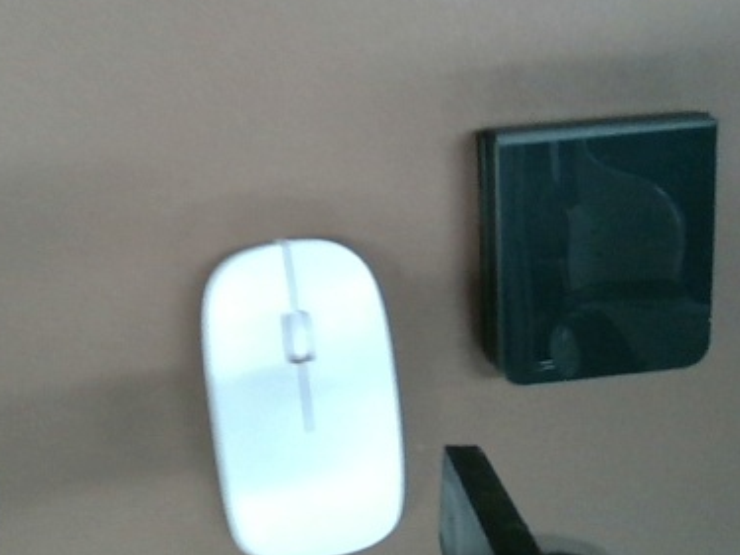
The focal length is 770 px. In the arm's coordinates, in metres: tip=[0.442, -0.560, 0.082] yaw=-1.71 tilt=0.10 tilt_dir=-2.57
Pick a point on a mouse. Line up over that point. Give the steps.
Mouse: at (295, 328)
Where the gripper would land: (215, 367)
Gap right in the image ≈ 0.025 m
Gap up in the image ≈ 0.012 m
Image right, in the arm's axes = (cos(yaw), sin(yaw)) = (cos(-1.71), sin(-1.71)) = (-0.139, -0.990)
Image up, in the arm's axes = (-sin(yaw), cos(yaw)) = (0.990, -0.139)
Move = gap right × image right + gap up × image up = 0.025 × (-0.139, -0.990) + 0.012 × (0.990, -0.139) = (0.008, -0.026) m
Goal = tip + move = (0.442, -0.560) + (0.008, -0.026) = (0.450, -0.586) m
Length of the move = √(0.008² + (-0.026)²) = 0.027 m
Lined up to begin with (within 0.02 m)? 0.027 ≥ 0.02, so no
